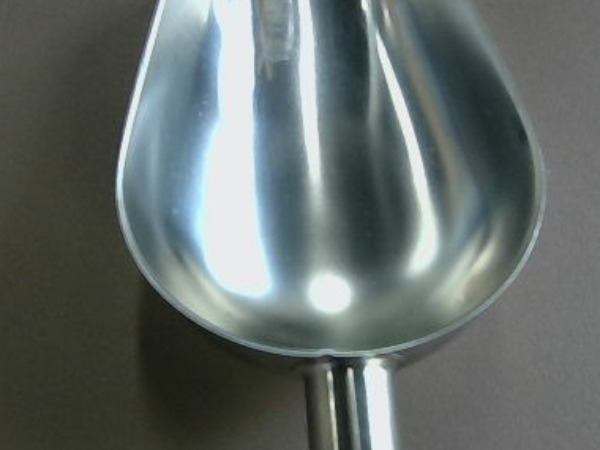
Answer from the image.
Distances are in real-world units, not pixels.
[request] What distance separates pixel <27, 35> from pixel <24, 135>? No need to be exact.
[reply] 33 mm
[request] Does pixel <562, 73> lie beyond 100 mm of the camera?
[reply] yes
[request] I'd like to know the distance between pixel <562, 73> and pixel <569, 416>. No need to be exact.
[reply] 100 mm
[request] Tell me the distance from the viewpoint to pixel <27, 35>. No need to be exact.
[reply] 224 mm
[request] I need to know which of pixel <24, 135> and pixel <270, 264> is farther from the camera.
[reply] pixel <24, 135>
